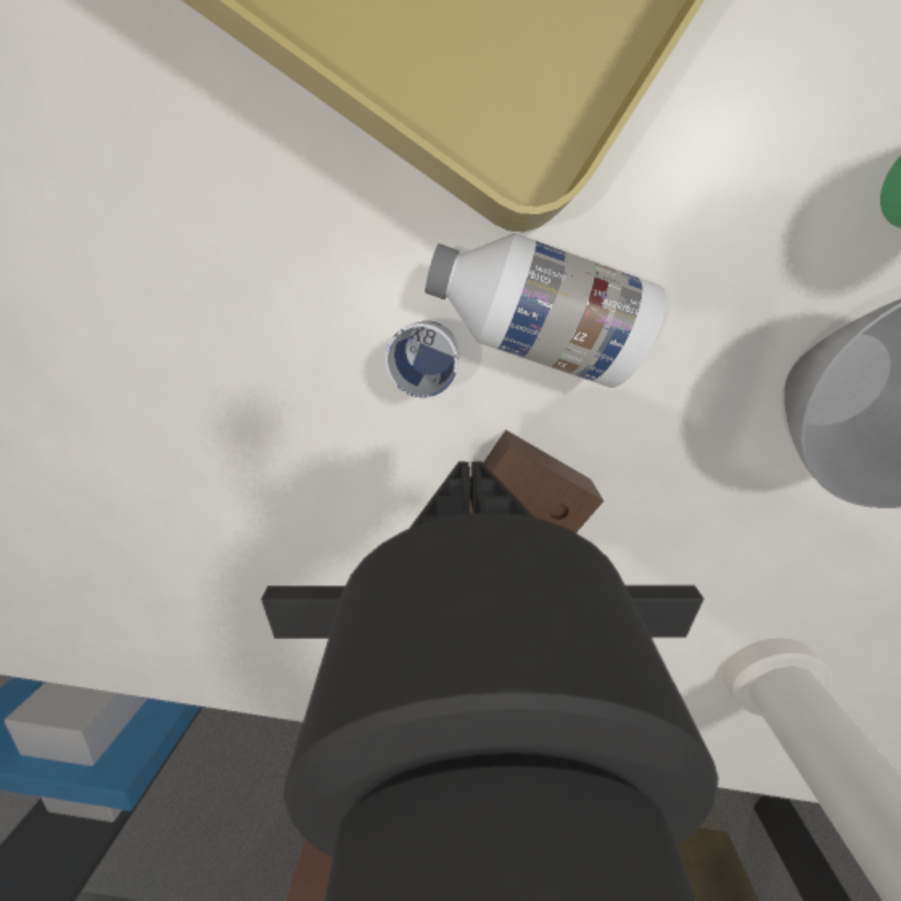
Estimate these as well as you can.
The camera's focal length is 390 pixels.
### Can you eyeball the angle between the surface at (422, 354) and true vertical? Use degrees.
90 degrees.

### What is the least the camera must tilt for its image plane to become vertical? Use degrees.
67 degrees.

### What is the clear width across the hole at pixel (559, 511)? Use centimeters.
1.5 cm.

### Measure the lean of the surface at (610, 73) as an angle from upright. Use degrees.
90 degrees.

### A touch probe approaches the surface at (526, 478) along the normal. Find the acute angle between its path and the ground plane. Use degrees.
90 degrees.

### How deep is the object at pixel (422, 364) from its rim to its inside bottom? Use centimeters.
5.3 cm.

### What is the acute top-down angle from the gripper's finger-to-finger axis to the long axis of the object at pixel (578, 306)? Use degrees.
18 degrees.

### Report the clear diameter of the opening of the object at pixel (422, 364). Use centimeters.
4.3 cm.

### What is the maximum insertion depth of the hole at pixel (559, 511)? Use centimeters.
0.6 cm.

